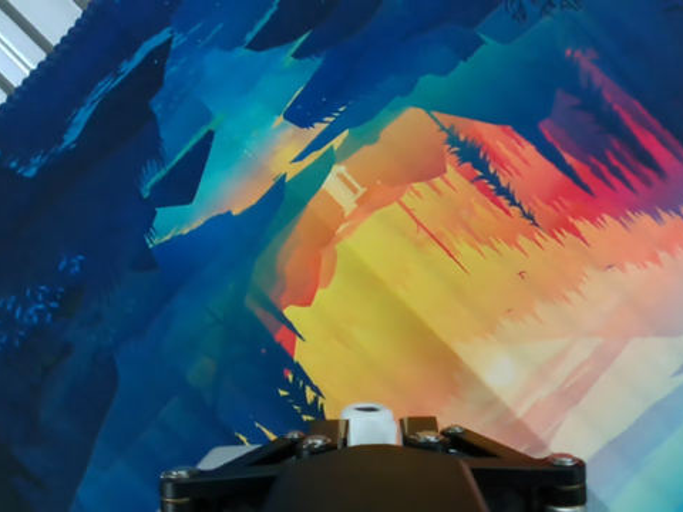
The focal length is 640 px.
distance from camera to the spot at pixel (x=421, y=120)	496 millimetres
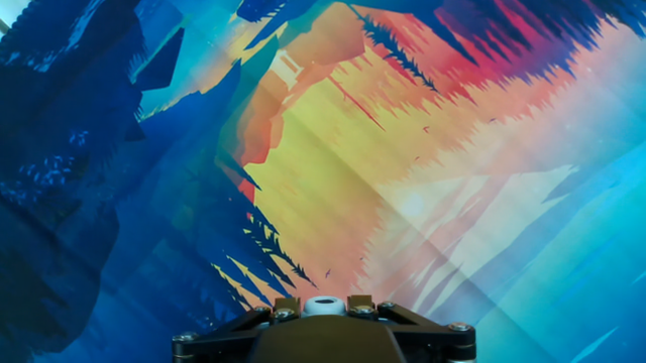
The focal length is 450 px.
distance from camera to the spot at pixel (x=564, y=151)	474 millimetres
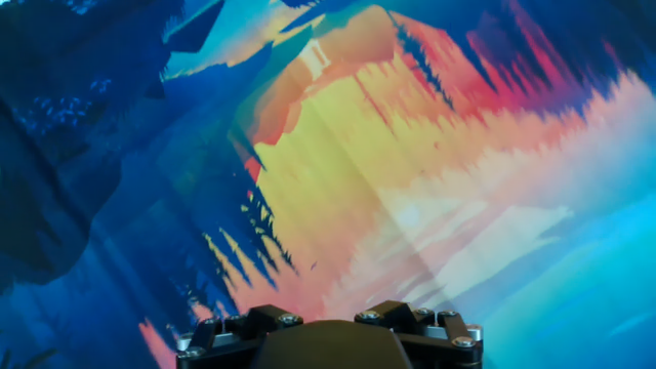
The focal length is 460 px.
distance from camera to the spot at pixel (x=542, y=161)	493 millimetres
